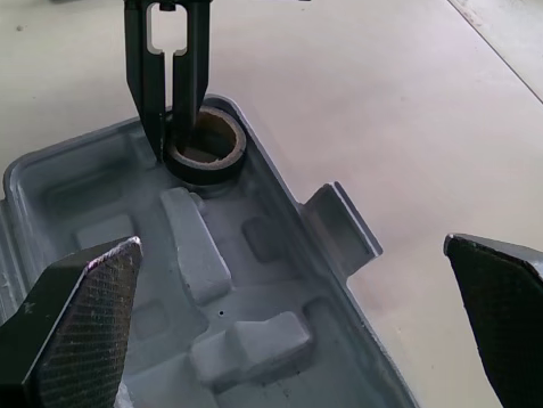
Work out how far the surface at <511, 253> is from the camera's viewpoint. Measure in mm. Its depth is about 82 millimeters.
Nearer to camera: the surface at <107, 382>, or the surface at <298, 49>? That's the surface at <107, 382>.
is the surface at <88, 391> more distant from the lens than the surface at <140, 155>
True or false? False
Estimate the camera's range to the surface at <265, 285>. Measure in mm. I'd estimate 201 millimeters.
How far off is the surface at <175, 329> from whoever took this picture (mm)? I'd estimate 190 millimeters.
In three-dimensional space, how far apart are the surface at <140, 155> and the surface at <511, 253> (mm)? Best guess: 185 millimeters.
